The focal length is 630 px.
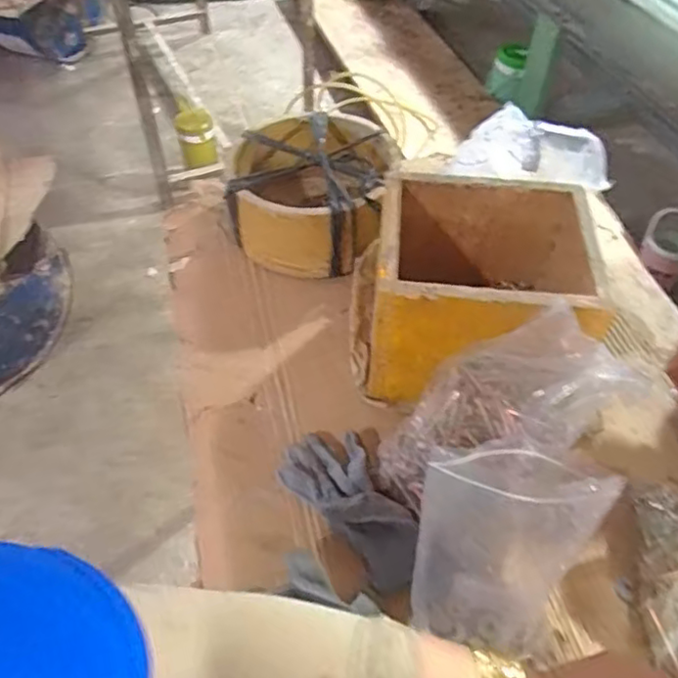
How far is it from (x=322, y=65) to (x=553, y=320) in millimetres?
1893

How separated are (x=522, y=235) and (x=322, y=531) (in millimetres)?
394

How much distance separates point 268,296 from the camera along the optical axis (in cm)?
82.1

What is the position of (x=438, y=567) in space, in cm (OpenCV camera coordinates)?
(8.7, 19.9, 55.8)

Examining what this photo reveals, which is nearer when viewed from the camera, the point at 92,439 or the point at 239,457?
the point at 239,457

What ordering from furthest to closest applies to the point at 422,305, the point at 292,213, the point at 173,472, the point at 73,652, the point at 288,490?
the point at 173,472 → the point at 292,213 → the point at 288,490 → the point at 422,305 → the point at 73,652

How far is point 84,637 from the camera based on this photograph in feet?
0.863

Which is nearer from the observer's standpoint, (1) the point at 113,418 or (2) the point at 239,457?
(2) the point at 239,457

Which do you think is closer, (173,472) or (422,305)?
(422,305)

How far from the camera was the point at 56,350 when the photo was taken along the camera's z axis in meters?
1.787

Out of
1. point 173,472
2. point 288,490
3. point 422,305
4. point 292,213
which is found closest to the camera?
point 422,305

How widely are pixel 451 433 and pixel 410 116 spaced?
2123mm

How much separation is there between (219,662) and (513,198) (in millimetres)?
534

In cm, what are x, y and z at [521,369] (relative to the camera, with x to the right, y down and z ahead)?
(16.9, 2.7, 58.1)

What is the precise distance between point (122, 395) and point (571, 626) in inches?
53.96

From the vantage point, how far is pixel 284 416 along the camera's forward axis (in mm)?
676

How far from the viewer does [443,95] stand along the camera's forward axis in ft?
8.957

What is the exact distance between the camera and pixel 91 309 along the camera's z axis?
76.11 inches

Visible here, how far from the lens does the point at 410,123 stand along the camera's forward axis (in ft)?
7.994

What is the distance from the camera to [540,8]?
228.8cm

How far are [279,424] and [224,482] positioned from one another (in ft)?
0.267

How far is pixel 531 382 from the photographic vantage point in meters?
0.582

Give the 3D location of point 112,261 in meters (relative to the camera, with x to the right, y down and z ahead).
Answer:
(-0.743, -0.255, 2.046)
